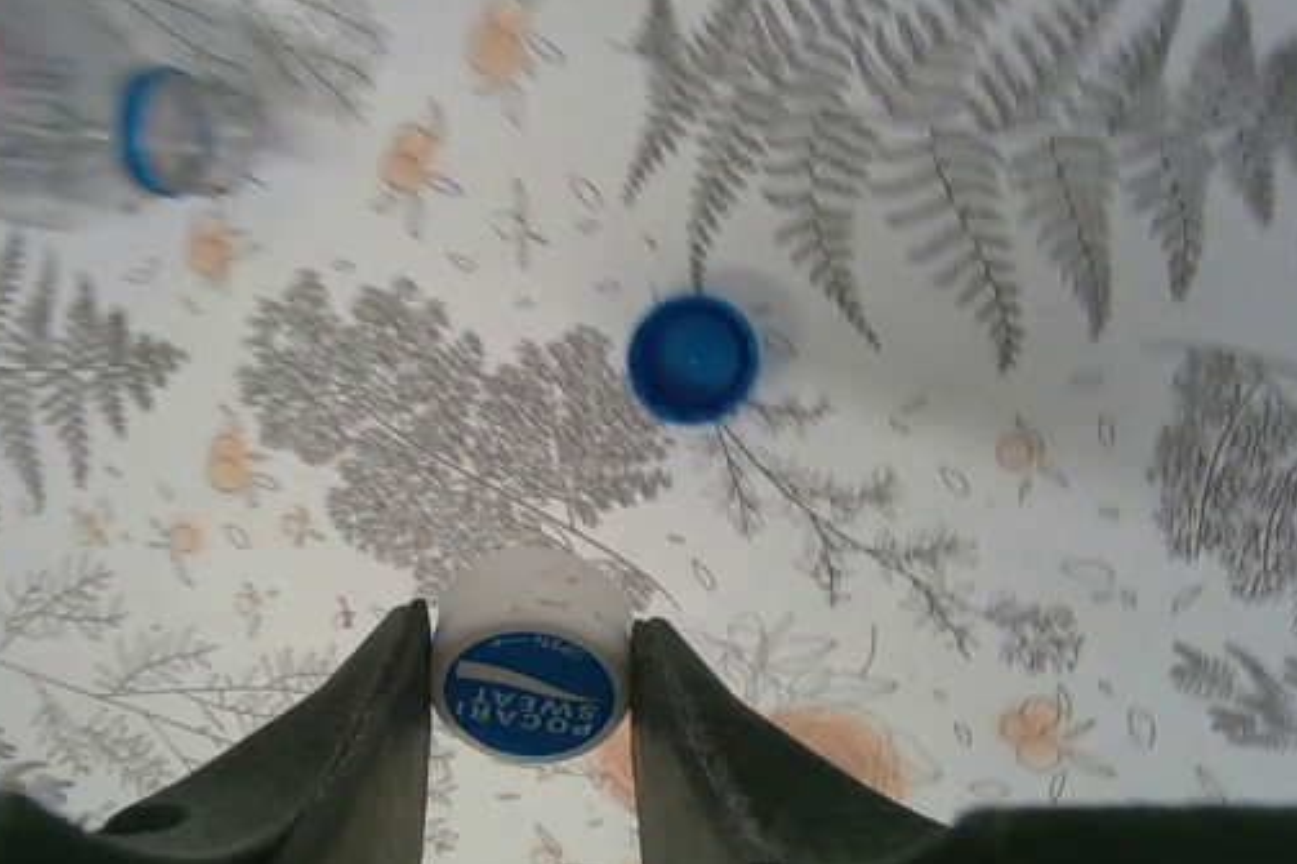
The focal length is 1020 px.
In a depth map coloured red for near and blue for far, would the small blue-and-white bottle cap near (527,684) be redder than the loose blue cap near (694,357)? yes
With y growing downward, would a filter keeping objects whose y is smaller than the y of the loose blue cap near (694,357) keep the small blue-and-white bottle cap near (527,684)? no
